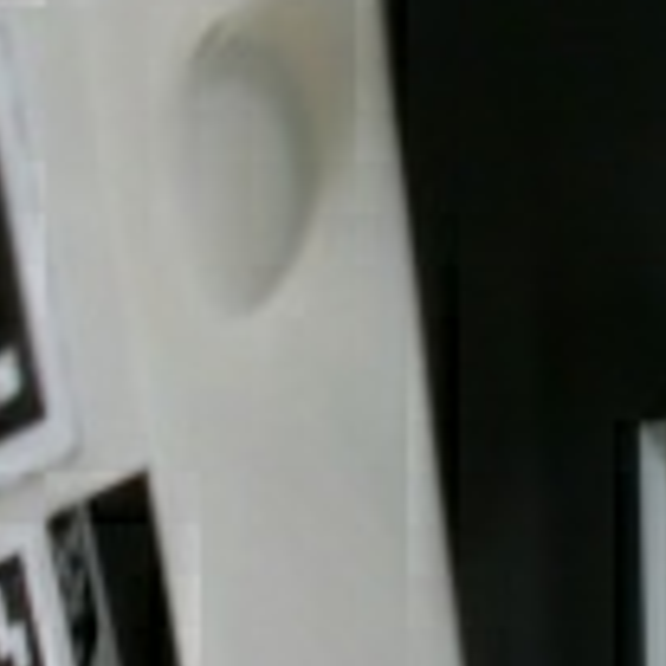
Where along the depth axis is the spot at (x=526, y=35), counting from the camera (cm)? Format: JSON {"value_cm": 20.7}
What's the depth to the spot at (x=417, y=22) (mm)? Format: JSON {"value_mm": 206}
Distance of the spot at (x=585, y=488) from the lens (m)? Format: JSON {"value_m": 0.219}
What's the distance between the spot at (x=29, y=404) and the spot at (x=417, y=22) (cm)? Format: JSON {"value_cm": 11.4}
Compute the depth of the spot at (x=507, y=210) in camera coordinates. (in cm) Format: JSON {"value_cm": 21.1}
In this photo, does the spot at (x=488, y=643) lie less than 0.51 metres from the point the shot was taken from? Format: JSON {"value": true}
